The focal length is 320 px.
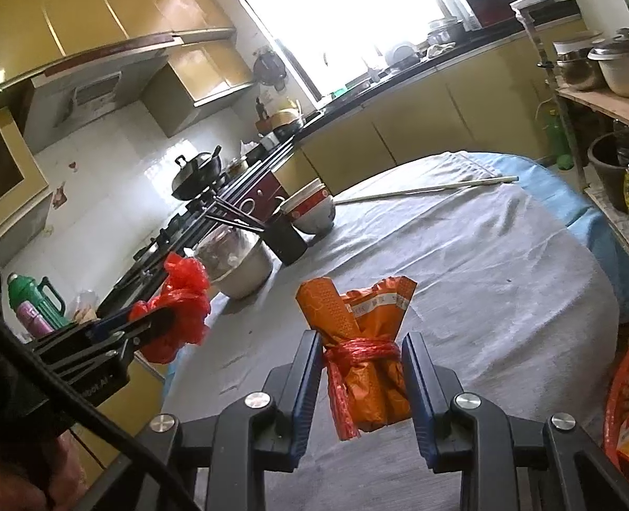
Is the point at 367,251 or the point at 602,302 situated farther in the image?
the point at 367,251

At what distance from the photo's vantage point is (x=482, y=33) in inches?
46.27

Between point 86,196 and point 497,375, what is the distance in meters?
1.63

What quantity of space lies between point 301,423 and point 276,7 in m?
2.50

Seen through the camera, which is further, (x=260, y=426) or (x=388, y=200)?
(x=388, y=200)

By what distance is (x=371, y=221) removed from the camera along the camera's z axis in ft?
2.15

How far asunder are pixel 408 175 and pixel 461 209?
27.3 cm

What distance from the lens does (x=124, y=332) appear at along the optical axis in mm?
180

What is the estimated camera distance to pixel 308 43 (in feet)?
6.32

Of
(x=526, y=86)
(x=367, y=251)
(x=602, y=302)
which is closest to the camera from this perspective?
(x=602, y=302)

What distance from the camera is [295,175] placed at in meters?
1.64

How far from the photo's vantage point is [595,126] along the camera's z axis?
78.2 cm

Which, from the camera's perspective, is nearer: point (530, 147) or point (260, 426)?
point (260, 426)

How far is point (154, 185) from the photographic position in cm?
158.0

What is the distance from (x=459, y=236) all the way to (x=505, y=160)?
220 millimetres

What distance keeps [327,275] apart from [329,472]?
36.5 centimetres

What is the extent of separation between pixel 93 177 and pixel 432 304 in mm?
1592

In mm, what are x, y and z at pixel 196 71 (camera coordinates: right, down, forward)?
(-737, -1077, 1606)

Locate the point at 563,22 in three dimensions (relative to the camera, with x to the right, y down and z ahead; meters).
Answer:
(1.113, -1.118, 0.865)

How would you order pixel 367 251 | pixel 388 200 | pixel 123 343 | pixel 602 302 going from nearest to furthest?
pixel 123 343 < pixel 602 302 < pixel 367 251 < pixel 388 200

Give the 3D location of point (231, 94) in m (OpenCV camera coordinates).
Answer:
(-0.568, -1.035, 1.871)

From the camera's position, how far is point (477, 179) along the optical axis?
0.52m

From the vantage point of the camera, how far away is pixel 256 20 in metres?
1.84
